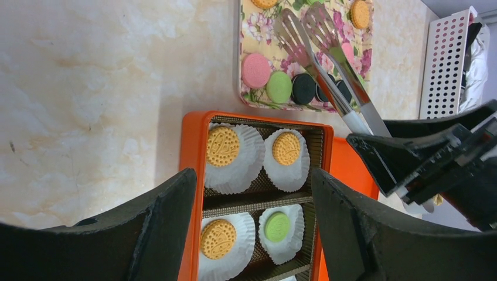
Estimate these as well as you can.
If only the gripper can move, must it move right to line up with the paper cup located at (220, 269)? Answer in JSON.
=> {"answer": false}
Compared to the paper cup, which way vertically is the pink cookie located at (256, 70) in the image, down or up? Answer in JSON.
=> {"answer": "up"}
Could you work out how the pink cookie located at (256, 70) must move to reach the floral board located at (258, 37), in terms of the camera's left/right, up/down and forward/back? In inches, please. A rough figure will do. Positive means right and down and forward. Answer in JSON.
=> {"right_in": 0, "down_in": -2, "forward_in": 0}
